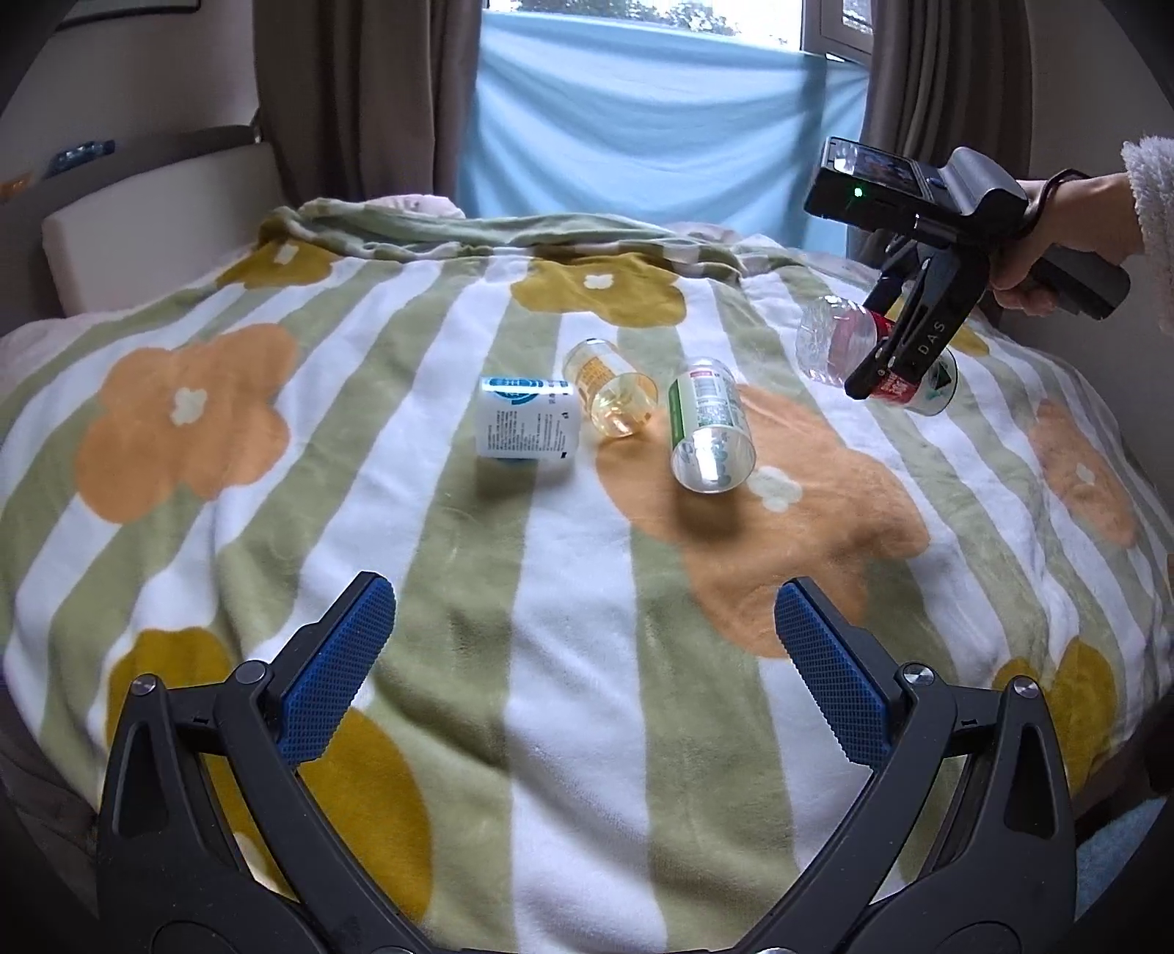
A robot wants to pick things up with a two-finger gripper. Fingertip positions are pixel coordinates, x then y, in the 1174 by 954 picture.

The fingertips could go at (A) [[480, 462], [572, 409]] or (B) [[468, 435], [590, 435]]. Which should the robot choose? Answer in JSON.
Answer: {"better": "B", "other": "slips"}

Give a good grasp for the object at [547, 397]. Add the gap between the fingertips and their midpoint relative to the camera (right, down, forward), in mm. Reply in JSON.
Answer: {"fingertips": [[469, 429], [586, 416]], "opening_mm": 90, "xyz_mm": [-45, -21, 339]}

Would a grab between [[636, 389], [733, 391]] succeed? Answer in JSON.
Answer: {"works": false, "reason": "off_balance"}

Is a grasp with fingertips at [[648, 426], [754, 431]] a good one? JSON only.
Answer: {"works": true}

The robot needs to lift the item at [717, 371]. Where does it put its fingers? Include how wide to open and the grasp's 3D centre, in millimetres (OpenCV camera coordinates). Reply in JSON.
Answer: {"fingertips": [[646, 427], [754, 428]], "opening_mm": 90, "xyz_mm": [89, -17, 347]}

